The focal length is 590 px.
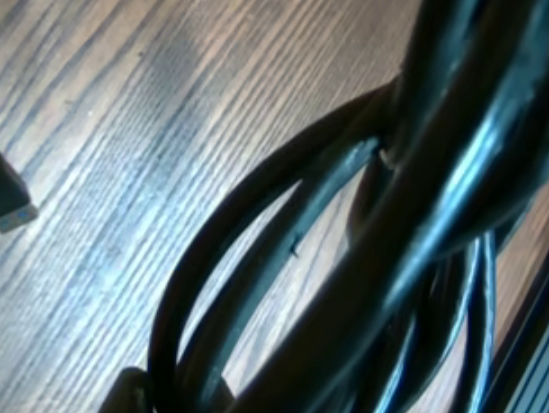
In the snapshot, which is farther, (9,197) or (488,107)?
(9,197)

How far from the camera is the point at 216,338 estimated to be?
3.42 inches

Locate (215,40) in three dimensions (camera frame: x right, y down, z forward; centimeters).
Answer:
(-2.0, -5.6, 19.8)

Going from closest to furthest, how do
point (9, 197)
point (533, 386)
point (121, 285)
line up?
point (9, 197) < point (121, 285) < point (533, 386)

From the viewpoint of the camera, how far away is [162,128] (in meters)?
0.192

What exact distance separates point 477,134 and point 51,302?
0.490 feet

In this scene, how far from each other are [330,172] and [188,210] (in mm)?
123

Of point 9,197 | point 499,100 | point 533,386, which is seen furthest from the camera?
point 533,386

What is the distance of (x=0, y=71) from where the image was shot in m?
0.152

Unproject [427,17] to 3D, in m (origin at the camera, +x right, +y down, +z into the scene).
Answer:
(0.019, -0.024, 0.079)

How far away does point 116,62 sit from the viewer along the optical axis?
0.175 m

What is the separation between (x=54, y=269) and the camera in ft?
0.584

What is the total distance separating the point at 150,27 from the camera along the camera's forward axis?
18.0 centimetres

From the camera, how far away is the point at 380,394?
0.357 feet

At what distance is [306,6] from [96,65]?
8.9 centimetres

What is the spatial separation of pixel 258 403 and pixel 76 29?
0.433 feet

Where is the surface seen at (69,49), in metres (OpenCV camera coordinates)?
(-0.060, -0.046, 0.164)

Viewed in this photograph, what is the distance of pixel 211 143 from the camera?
208 millimetres

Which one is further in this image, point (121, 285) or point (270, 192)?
point (121, 285)

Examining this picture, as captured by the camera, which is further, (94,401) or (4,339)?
(94,401)

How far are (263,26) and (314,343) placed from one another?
6.34 inches

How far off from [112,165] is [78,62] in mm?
34

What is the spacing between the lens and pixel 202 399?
0.275 ft
